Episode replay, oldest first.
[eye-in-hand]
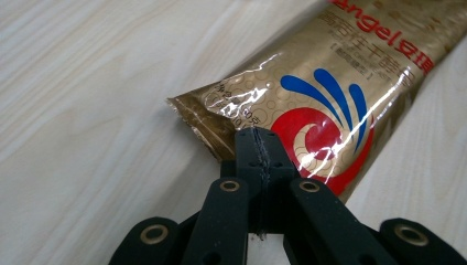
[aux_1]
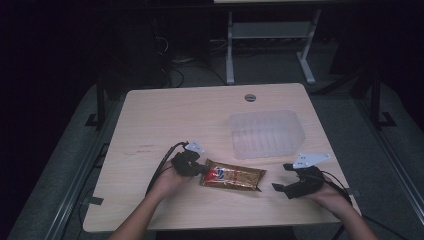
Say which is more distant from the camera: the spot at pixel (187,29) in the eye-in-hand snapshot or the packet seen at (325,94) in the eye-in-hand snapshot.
The spot at pixel (187,29) in the eye-in-hand snapshot.

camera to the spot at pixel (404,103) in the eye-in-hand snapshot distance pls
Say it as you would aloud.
Eleven centimetres.

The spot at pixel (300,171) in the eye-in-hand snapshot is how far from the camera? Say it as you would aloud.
Nine centimetres.

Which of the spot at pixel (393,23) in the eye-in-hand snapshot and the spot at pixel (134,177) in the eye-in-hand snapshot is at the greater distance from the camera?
The spot at pixel (393,23) in the eye-in-hand snapshot.

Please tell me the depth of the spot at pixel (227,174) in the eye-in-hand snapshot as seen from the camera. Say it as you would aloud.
Eight centimetres.

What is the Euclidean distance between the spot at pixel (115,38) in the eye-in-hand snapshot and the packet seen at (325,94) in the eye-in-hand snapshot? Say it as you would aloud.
Twelve centimetres.

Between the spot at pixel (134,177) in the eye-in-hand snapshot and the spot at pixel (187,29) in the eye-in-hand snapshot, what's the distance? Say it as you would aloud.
Nine centimetres.

